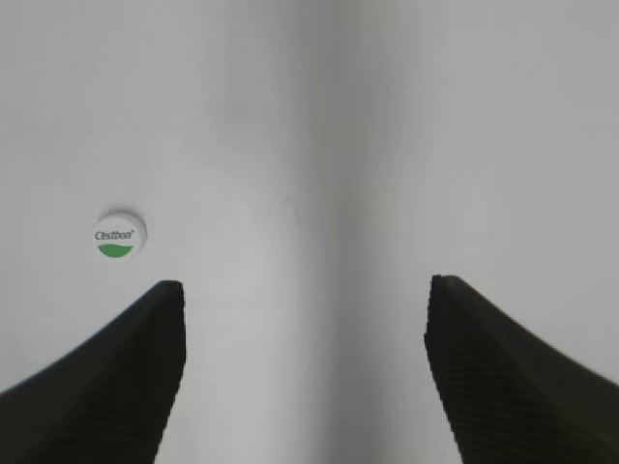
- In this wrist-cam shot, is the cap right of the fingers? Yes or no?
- No.
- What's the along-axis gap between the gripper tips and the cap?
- 17.0 cm.
